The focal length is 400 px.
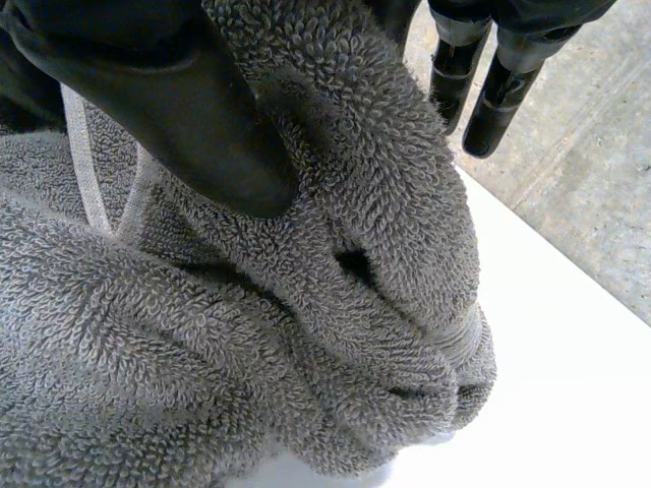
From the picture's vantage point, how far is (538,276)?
49.2 cm

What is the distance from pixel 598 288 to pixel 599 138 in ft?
0.677

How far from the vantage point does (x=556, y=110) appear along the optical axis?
58.5 centimetres

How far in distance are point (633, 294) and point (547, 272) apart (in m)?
0.136

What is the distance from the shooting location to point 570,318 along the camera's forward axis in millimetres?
447

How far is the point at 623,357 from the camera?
1.419 ft

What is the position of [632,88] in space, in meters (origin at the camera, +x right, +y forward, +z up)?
(0.407, 0.520, 0.199)

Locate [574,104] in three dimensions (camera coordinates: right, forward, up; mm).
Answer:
(361, 569, 196)

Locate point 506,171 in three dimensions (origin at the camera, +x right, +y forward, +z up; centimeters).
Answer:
(29.7, 64.5, 11.2)

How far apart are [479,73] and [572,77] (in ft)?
0.468

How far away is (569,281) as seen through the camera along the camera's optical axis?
0.520 m

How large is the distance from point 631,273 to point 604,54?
300mm

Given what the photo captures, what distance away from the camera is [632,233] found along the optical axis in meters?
0.531

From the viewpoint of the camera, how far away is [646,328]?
1.660ft

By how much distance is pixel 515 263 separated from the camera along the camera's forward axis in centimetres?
49.2

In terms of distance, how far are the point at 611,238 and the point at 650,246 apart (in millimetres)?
43

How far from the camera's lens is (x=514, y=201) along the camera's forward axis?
0.638 metres
